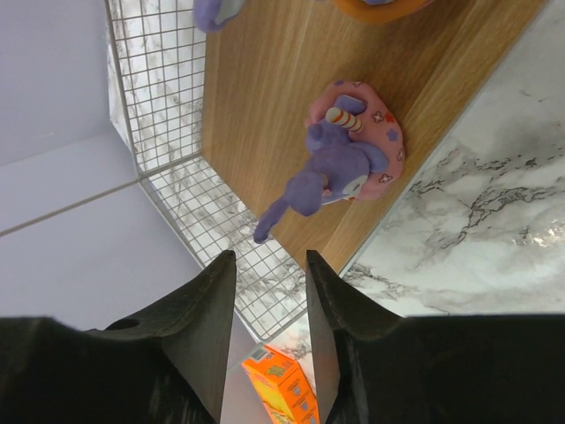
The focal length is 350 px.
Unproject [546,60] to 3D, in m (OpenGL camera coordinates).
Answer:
(0.101, 0.059, -0.132)

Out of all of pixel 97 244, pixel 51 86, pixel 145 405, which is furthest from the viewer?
pixel 97 244

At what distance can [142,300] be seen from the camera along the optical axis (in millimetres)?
549

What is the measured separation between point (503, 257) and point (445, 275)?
0.133ft

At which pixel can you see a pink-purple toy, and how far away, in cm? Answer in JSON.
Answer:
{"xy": [353, 149], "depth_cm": 16.0}

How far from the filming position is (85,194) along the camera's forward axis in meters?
0.573

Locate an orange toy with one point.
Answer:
[379, 4]

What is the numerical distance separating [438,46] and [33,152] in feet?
2.053

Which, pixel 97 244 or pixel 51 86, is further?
pixel 97 244

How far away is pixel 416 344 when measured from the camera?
3.5 cm

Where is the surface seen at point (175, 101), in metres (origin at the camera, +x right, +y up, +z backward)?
(-0.120, 0.123, -0.378)

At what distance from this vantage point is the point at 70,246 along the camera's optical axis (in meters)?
0.536

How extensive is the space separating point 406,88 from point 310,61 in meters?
0.062

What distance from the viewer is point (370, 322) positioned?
0.073m

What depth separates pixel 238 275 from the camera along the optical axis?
48.2cm

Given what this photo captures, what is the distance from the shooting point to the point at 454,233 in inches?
7.77

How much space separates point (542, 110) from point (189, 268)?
21.57 inches

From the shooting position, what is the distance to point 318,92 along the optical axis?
205 millimetres

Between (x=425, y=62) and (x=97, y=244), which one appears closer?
(x=425, y=62)
